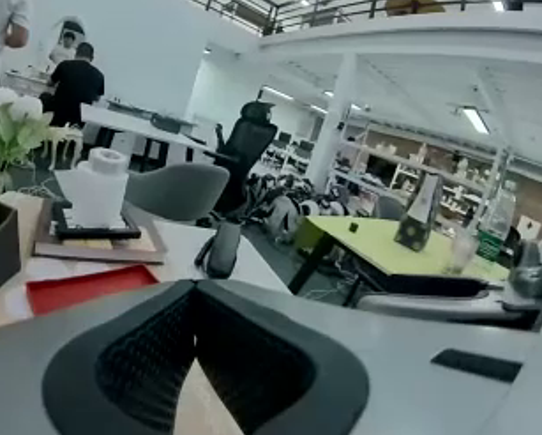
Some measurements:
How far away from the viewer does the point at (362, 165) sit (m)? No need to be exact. approx. 4.1 m
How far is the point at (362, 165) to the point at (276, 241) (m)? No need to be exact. approx. 2.2 m
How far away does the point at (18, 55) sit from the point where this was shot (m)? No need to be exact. approx. 1.5 m
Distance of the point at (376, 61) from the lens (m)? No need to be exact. approx. 3.5 m
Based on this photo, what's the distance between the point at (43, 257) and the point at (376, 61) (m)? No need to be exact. approx. 4.4 m
